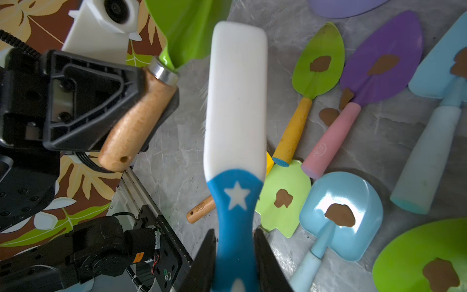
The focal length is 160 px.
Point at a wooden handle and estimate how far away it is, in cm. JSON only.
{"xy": [129, 134], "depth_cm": 11.3}
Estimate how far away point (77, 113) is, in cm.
11.7
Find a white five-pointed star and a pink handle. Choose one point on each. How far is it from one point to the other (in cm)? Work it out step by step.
White five-pointed star: at (237, 193), depth ≈ 8.0 cm
Pink handle: at (317, 162), depth ≈ 19.7 cm
Gap across the image ≈ 9.9 cm
Depth gap = 19.7 − 8.0 = 11.7 cm
Total distance = √(gap across the image² + depth gap²) = √(9.9² + 11.7²) = 15.3 cm
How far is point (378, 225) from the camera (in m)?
0.165
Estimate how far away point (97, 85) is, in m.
0.128
